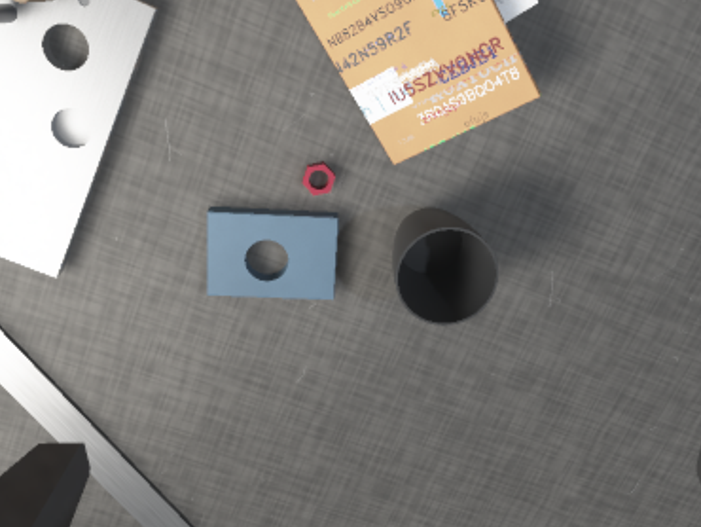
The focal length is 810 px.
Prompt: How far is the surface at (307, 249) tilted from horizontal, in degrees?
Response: 0 degrees.

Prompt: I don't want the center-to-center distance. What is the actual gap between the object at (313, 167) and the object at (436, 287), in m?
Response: 0.043 m.

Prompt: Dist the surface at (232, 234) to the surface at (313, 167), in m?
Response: 0.058 m.

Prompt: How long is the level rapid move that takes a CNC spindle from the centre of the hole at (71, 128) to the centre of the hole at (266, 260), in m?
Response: 0.122 m.

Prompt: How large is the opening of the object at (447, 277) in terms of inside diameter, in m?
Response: 0.050 m.

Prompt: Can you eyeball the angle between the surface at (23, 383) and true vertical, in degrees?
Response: 90 degrees.

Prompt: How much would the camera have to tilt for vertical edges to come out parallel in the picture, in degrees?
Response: 71 degrees.

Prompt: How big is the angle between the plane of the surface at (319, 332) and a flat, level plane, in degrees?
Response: 0 degrees.

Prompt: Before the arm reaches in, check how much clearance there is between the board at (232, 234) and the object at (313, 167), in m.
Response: 0.011 m.

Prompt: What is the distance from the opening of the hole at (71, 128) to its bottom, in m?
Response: 0.008 m.

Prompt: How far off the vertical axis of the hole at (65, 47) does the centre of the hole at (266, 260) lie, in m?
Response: 0.149 m.

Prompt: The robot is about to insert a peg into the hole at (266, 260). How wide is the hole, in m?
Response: 0.024 m.

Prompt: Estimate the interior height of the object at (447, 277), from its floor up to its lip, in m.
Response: 0.061 m.

